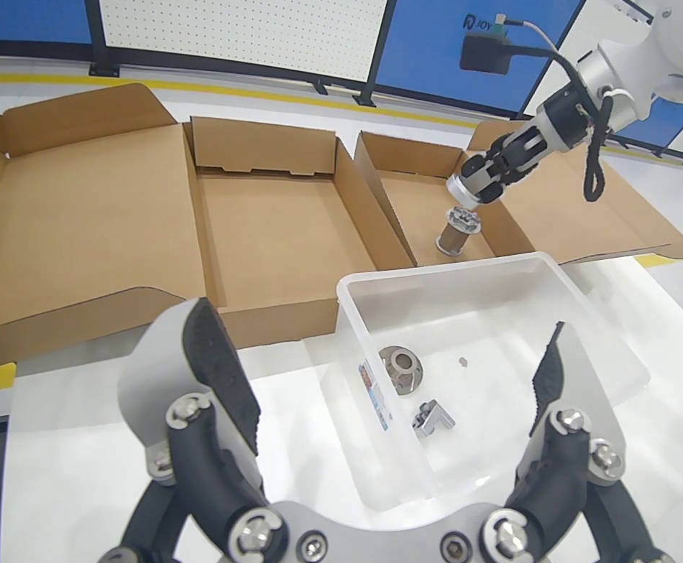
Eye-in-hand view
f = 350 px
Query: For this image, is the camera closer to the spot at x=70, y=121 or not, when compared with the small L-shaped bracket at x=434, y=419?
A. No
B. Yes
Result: A
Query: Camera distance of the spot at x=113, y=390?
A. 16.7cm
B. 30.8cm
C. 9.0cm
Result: B
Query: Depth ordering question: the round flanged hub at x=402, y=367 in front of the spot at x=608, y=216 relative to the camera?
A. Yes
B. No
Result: A
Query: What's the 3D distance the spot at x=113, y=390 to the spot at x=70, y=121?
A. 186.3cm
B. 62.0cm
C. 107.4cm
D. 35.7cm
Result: D
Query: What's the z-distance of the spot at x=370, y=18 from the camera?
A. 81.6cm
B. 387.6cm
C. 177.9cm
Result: C
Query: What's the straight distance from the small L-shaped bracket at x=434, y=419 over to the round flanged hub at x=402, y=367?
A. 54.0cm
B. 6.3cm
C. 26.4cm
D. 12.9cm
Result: B
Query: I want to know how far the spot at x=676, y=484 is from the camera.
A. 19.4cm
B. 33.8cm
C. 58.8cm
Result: B
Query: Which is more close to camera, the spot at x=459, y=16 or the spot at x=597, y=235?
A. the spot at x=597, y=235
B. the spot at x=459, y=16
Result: A
